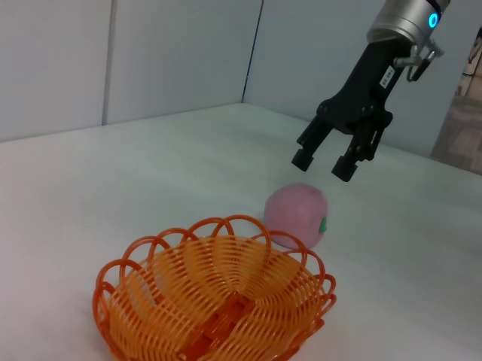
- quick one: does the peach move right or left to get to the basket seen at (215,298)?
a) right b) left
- b)
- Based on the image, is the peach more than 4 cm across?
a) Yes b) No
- a)
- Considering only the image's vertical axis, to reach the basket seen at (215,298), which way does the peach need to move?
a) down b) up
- a)
